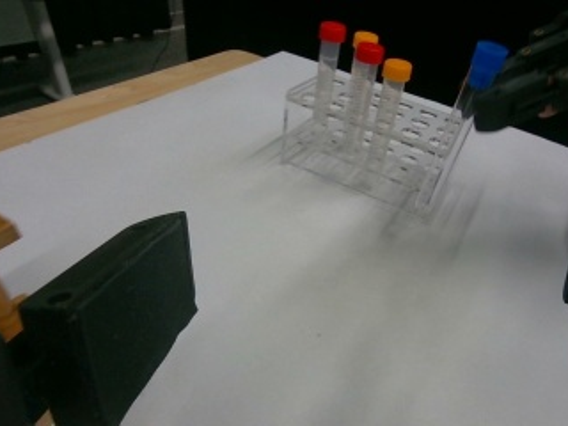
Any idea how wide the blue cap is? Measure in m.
0.015
